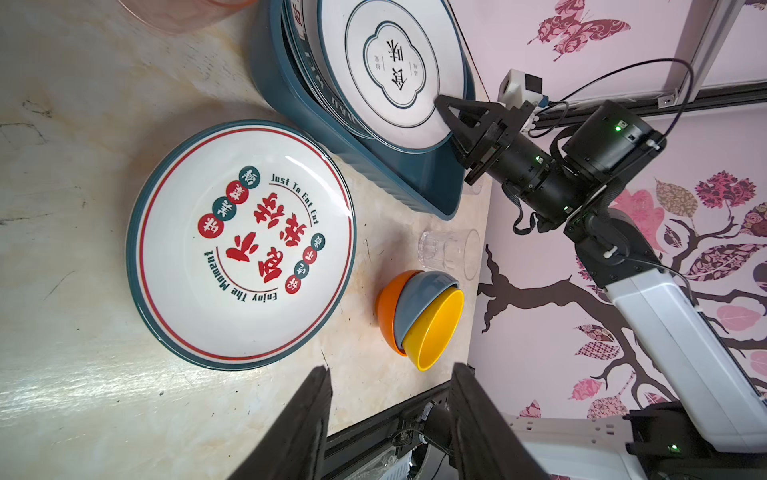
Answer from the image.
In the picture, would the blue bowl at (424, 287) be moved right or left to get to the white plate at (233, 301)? Left
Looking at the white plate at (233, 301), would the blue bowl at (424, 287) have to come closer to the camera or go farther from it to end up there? Closer
